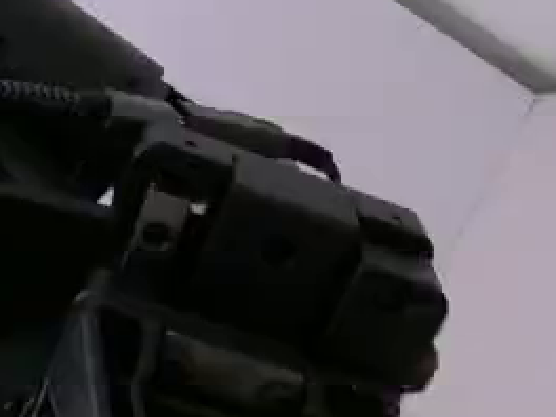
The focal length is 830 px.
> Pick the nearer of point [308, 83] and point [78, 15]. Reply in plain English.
Of point [308, 83] and point [78, 15], the one in front from the camera's view is point [78, 15].
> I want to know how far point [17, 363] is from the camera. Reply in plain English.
The depth of point [17, 363] is 7.3 inches.
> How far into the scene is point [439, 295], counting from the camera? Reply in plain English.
The estimated depth of point [439, 295] from the camera is 6.3 inches.
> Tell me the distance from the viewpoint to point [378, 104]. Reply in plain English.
From where the picture was taken, point [378, 104] is about 37.4 inches away.
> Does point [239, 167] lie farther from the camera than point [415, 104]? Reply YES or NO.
NO
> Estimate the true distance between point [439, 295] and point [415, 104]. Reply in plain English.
The distance separating point [439, 295] and point [415, 104] is roughly 32.4 inches.
